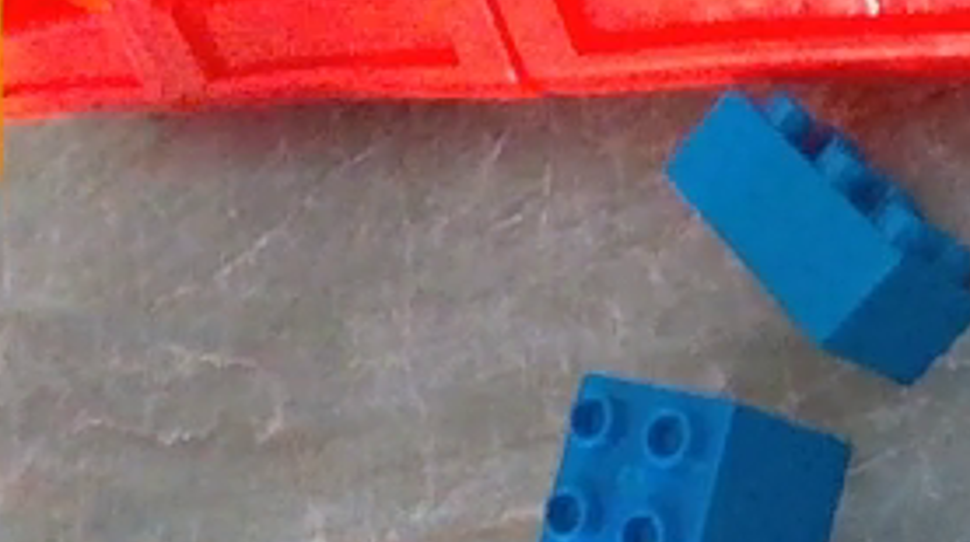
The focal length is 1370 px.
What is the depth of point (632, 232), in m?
0.28
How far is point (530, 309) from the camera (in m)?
0.30
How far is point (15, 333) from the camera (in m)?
0.45
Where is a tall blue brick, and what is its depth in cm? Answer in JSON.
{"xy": [877, 281], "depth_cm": 20.8}
